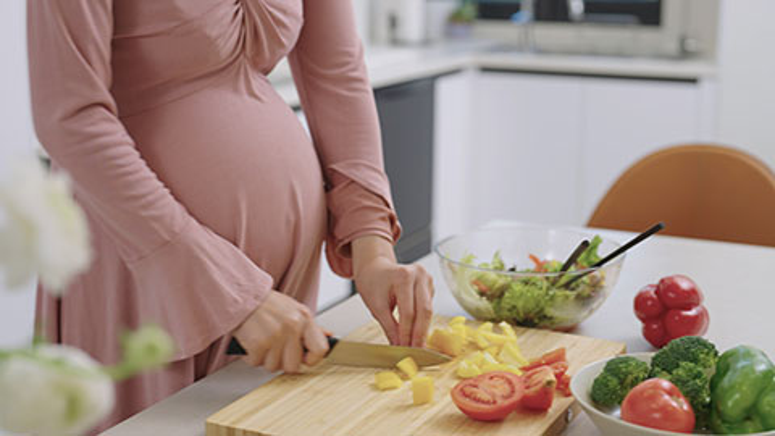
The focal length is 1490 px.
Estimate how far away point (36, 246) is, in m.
0.935
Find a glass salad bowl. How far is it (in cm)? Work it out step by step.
Pixel: (528, 275)
Endpoints: (441, 268), (615, 281)
Span in pixels = √((615 − 441)² + (281 − 268)²) = 174 px
True span ≈ 23.4 cm
Distance from the camera = focal length × true span ÷ span in pixels = 1490 × 23.4 ÷ 174 = 200.4 cm
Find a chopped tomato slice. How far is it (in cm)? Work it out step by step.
Pixel: (488, 396)
Endpoints: (452, 401), (523, 388)
Span in pixels = √((523 − 452)² + (401 − 388)²) = 72 px
True span ≈ 8.1 cm
Distance from the camera = focal length × true span ÷ span in pixels = 1490 × 8.1 ÷ 72 = 167.6 cm
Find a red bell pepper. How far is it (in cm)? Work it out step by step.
Pixel: (670, 310)
Endpoints: (636, 315), (703, 306)
Span in pixels = √((703 − 636)² + (315 − 306)²) = 68 px
True span ≈ 8.8 cm
Distance from the camera = focal length × true span ÷ span in pixels = 1490 × 8.8 ÷ 68 = 192.8 cm
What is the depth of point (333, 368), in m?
1.810
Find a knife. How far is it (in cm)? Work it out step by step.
Pixel: (367, 354)
Endpoints: (228, 347), (451, 359)
Span in pixels = √((451 − 228)² + (359 − 347)²) = 223 px
True span ≈ 27.0 cm
Distance from the camera = focal length × true span ÷ span in pixels = 1490 × 27.0 ÷ 223 = 180.4 cm
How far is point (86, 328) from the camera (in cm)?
192.9
